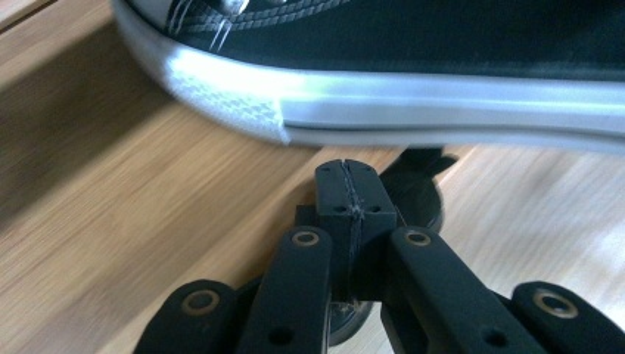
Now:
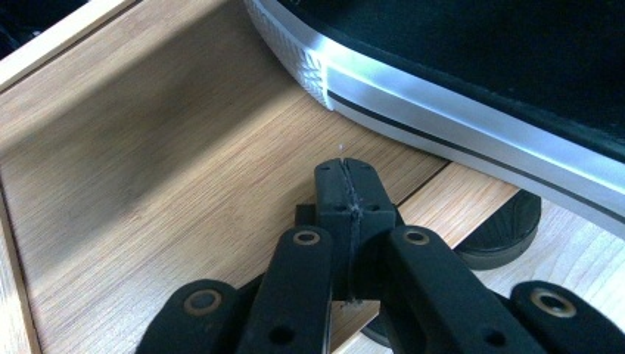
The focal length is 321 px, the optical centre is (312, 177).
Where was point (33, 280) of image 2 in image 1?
out of view
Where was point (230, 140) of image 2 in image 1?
[115, 151]
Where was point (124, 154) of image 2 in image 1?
[3, 169]
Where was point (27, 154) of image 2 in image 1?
out of view
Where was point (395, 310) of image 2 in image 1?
on the gripper
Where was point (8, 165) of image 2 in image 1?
out of view
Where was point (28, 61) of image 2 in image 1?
out of view
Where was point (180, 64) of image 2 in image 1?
[70, 77]
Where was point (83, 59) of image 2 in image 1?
out of view
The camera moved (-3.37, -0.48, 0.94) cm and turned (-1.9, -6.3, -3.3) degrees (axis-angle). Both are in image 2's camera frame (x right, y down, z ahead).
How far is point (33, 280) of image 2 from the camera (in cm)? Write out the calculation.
In image 1: out of view, so can't triangulate
Estimated depth ~ 12.7 cm
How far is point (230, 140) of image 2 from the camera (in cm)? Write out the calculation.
In image 1: (115, 151)
Lens distortion: small
Corrected for the turn = (115, 151) rotated by (1.9, 6.3, 3.3) degrees = (162, 132)
Disparity in x = 162 - 230 = -68 px
Pixels from centre = 162 - 312 = -150 px
Depth = (focal length * move right - pixels from centre * move ahead) / disparity = (321 * (-3.37) - (-150) * 0.94) / (-68) = (-1081.77 - (-141)) / (-68) = -940.77 / (-68) = 13.8 cm
